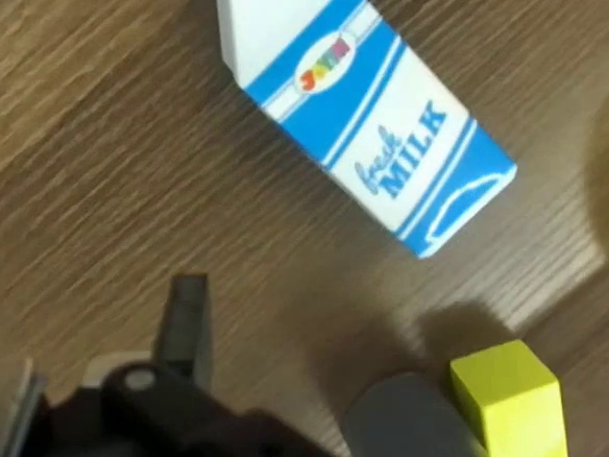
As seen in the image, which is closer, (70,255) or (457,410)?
(70,255)

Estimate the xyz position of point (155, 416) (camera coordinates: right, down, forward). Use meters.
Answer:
(-0.021, 0.026, 0.106)

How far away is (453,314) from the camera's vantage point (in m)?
0.289

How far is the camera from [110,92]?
23.3cm

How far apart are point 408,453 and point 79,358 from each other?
11.6 centimetres

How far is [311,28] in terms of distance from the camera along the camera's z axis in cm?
19.4

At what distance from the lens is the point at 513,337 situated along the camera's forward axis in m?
0.299

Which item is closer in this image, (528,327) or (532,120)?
(532,120)

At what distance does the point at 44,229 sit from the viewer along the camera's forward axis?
0.244 m

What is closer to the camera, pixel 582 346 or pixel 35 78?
pixel 35 78

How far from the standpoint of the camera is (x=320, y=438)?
29.8cm

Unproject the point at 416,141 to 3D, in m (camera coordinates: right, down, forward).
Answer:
(0.030, -0.024, 0.207)

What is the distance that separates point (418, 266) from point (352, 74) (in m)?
0.100

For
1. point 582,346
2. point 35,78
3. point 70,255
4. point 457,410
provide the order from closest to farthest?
point 35,78 < point 70,255 < point 457,410 < point 582,346

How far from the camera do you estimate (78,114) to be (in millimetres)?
233

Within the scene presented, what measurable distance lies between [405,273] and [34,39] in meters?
0.147

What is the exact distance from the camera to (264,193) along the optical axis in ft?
0.839

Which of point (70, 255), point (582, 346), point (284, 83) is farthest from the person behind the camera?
point (582, 346)

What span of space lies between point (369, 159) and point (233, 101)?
58 mm

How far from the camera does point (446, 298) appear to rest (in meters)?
0.286

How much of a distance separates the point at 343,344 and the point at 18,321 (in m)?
0.115

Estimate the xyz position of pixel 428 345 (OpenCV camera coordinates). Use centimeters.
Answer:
(4.7, 4.5, 29.2)
